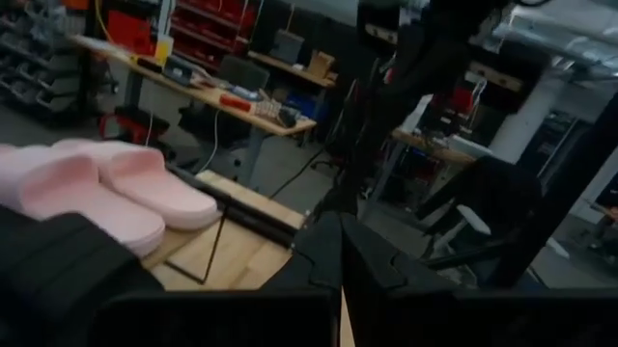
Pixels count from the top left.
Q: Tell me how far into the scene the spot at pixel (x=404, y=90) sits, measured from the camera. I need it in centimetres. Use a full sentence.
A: In this image, the depth of the spot at pixel (x=404, y=90) is roughly 28.6 centimetres.
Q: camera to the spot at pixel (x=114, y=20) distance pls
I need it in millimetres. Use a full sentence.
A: The spot at pixel (x=114, y=20) is at a depth of 2668 millimetres.
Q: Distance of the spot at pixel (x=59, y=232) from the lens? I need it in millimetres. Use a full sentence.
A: The estimated depth of the spot at pixel (x=59, y=232) from the camera is 255 millimetres.
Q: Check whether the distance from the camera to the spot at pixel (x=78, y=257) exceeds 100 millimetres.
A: Yes.
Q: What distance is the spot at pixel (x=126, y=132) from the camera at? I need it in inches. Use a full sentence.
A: Seen from the camera, the spot at pixel (x=126, y=132) lies at a depth of 110.5 inches.
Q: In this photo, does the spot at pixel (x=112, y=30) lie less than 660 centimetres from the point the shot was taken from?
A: Yes.
